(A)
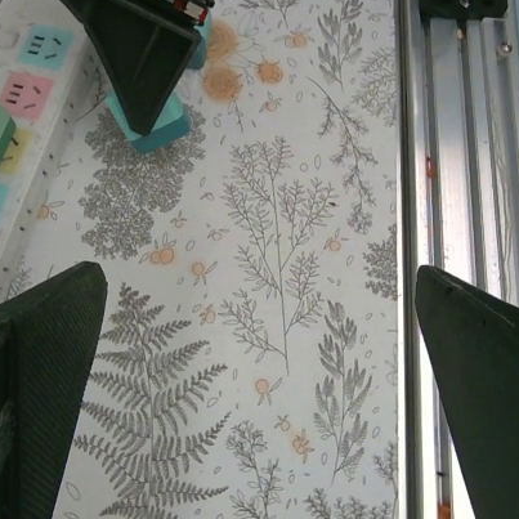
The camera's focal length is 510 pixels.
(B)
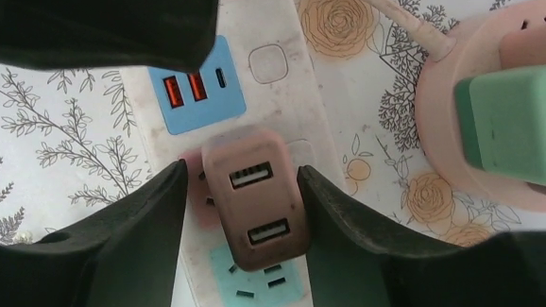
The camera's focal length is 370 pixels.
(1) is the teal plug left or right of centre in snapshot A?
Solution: Left
